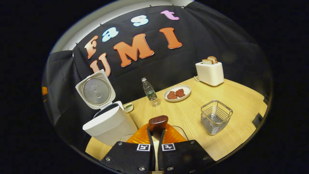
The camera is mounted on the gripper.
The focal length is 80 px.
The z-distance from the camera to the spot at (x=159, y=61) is sixty-eight centimetres.
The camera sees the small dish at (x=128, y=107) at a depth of sixty-four centimetres.
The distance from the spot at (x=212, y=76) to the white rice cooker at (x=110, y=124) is fifty-nine centimetres.
